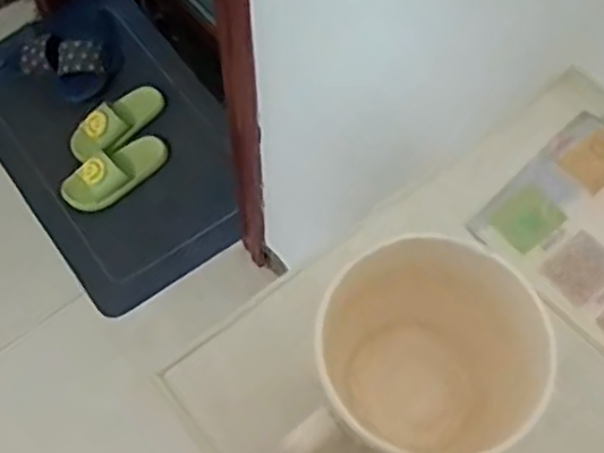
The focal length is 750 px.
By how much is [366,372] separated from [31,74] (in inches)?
57.60

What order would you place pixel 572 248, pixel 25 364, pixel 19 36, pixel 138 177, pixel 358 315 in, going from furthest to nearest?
pixel 19 36
pixel 138 177
pixel 25 364
pixel 572 248
pixel 358 315

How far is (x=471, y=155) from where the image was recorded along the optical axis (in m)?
0.498

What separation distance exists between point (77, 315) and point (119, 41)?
0.599m

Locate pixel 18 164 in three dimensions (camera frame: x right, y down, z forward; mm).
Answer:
(-615, -134, 1604)

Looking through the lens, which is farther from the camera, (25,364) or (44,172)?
(44,172)

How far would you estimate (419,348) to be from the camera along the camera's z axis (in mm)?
406

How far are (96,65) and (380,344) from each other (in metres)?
1.399

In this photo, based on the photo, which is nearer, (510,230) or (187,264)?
(510,230)

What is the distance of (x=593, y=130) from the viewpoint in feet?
1.633

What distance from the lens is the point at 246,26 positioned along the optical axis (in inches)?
35.98

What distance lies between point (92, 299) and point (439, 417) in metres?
1.191

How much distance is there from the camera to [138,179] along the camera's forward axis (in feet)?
5.243

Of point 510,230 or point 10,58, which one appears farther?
point 10,58

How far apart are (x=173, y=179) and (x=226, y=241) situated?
0.306 m

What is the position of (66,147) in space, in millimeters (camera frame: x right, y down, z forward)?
(-513, -171, 1611)

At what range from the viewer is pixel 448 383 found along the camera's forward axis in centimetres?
40.3

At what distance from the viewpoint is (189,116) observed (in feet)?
5.366

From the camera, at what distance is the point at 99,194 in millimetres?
1551

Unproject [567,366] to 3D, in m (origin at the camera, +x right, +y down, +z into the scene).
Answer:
(0.147, 0.078, 0.417)

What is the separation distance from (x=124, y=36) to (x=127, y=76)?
0.090m

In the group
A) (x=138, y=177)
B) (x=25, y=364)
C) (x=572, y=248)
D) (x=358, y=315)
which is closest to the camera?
(x=358, y=315)

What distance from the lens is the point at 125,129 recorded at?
1.621 m
